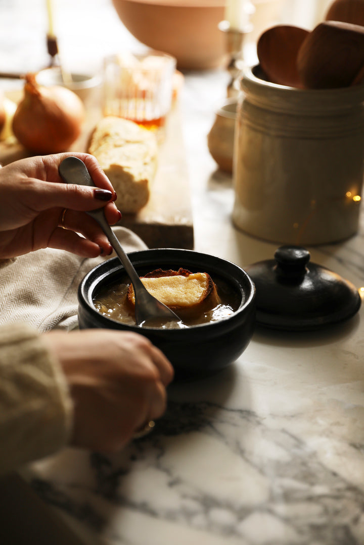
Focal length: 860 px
How far into the scene is the toasted bread slice in soup, counting from the camera? No need to be exact. Write numbers in words. -> sixty-six centimetres
I need the width of the whole onion at (47, 117). No need to be exact. Write numbers in words. -> eight centimetres
Find the depth of the brass candle holder at (234, 53). No need to be exact. Write numbers in words. -> one hundred seventeen centimetres
Camera-to-loaf of bread at (126, 159) range? No need to be exact. Write numbers in words. -> eighty-nine centimetres
Quick one: the metal spoon at (142, 294) or the whole onion at (47, 117), which is farther out from the camera? -> the whole onion
